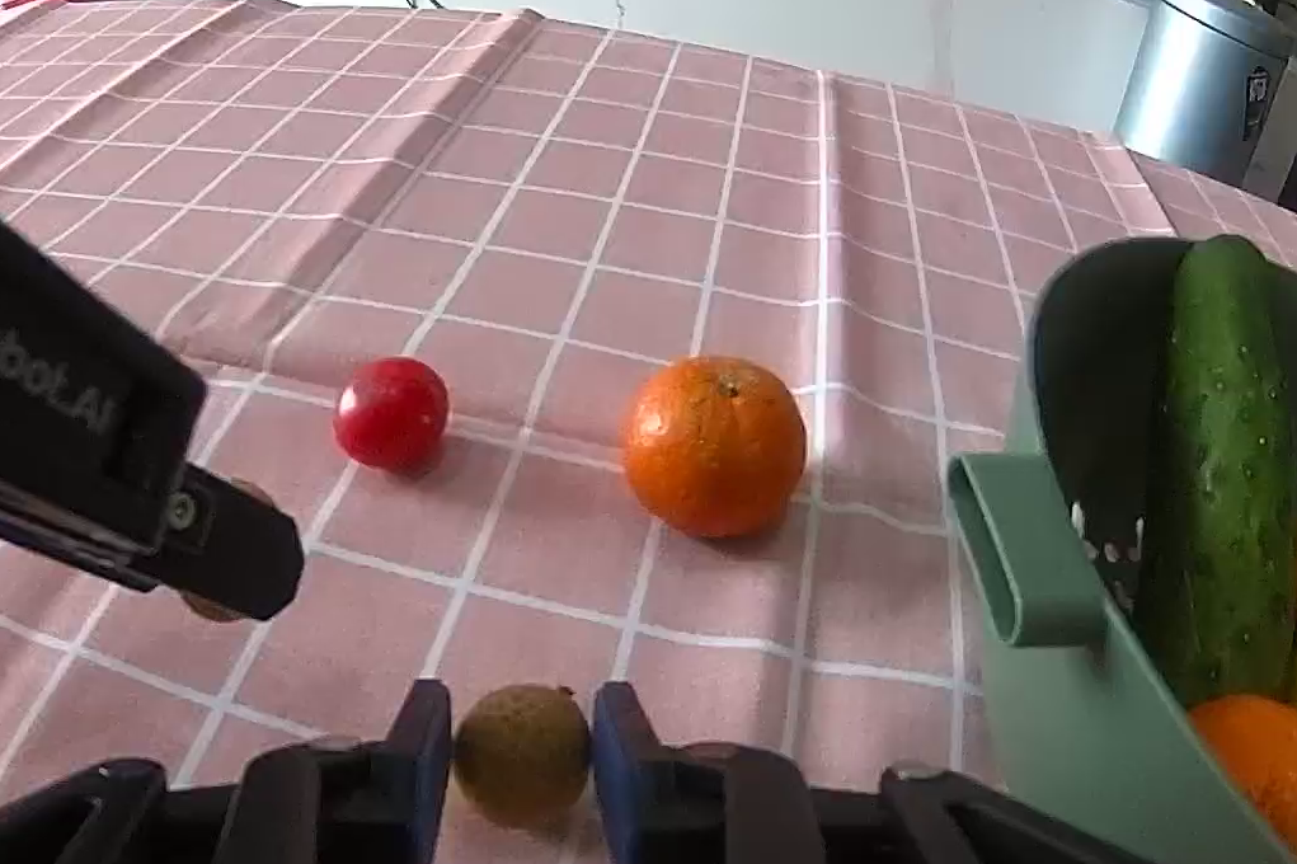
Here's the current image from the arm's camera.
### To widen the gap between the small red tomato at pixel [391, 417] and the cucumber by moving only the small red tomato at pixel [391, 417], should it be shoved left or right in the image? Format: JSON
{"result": "left"}

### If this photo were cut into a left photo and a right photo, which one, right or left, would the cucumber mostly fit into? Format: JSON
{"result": "right"}

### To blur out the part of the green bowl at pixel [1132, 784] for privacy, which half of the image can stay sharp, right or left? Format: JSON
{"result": "left"}

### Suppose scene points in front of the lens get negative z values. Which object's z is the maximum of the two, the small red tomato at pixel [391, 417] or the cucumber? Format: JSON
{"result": "the cucumber"}

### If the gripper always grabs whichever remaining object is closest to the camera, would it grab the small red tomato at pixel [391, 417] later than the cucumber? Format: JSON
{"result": "yes"}

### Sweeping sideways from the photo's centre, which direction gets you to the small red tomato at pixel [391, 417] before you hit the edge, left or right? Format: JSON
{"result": "left"}

